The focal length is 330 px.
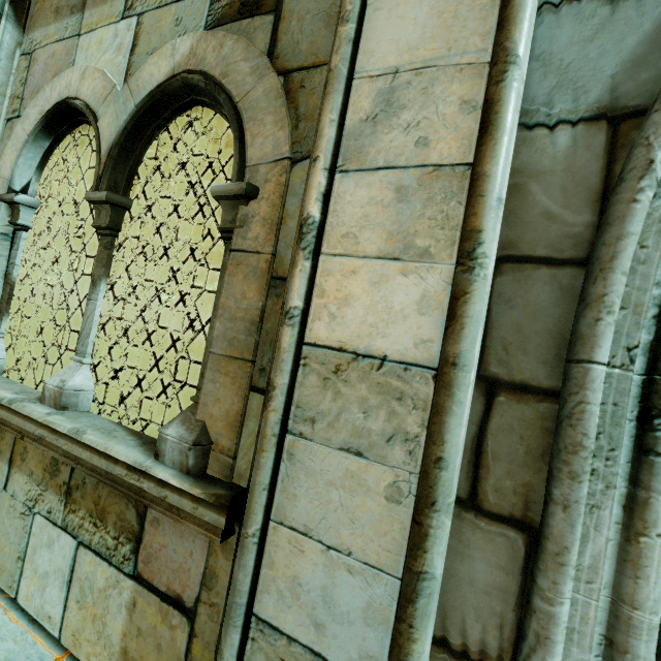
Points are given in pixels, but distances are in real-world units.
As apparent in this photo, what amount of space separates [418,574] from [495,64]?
1.36 m

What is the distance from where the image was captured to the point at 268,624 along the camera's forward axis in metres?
1.01

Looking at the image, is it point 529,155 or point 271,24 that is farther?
point 271,24

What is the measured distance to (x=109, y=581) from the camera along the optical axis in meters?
1.49

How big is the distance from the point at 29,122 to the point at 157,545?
2.75 meters

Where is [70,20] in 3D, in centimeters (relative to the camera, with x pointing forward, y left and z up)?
(216, 170, 203)

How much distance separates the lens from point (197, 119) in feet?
5.83

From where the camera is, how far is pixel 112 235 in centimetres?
186

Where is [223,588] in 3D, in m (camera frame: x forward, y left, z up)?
(1.26, 0.41, -0.98)

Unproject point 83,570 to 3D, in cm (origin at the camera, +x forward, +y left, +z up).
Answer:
(157, 117, -114)

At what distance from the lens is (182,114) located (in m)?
1.78

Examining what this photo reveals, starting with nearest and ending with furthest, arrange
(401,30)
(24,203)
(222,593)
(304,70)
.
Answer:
(401,30)
(222,593)
(304,70)
(24,203)

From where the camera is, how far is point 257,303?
1.33 m

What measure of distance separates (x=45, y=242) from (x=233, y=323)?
6.46ft

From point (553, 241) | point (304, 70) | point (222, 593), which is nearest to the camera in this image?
point (553, 241)

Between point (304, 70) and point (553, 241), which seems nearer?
point (553, 241)

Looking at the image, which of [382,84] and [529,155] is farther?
[382,84]

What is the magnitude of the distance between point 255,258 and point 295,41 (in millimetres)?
956

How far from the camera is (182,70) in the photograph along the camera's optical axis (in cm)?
166

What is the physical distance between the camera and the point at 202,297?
43.7 feet

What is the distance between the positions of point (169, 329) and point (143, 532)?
40.1ft

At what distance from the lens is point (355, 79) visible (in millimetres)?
1098

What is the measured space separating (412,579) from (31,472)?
2.08m
